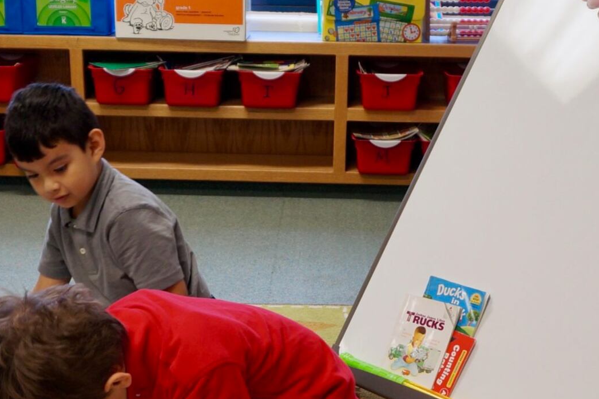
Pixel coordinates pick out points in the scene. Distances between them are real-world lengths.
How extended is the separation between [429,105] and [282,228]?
764mm

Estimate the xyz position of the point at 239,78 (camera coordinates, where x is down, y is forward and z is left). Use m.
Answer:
(-0.42, 3.81, 0.21)

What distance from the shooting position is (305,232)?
3.42 metres

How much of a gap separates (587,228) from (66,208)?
0.96 meters

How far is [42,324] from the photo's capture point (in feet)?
4.24

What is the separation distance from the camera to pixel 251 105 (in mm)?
3752

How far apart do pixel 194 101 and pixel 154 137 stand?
1.34 ft

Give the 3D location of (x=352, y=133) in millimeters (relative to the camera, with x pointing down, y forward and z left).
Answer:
(-238, 3830, -193)

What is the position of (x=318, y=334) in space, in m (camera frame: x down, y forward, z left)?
(0.31, 2.40, -0.04)

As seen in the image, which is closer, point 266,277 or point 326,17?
point 266,277

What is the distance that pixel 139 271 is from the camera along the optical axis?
1.89m

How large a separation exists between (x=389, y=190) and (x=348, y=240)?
0.64 metres

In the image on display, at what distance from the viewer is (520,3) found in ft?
7.22

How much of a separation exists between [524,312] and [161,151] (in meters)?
2.37

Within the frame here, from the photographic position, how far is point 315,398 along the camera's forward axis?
1.63m

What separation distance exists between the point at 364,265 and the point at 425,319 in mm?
1027

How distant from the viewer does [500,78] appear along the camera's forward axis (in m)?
2.17

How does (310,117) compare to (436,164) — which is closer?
(436,164)

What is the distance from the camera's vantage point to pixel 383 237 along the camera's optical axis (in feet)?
10.6

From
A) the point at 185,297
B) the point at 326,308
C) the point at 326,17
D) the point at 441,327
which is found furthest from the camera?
the point at 326,17

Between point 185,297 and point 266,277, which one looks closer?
point 185,297

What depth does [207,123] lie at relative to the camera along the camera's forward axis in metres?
4.07

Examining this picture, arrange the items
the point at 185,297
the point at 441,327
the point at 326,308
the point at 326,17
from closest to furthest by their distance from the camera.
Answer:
the point at 185,297 → the point at 441,327 → the point at 326,308 → the point at 326,17
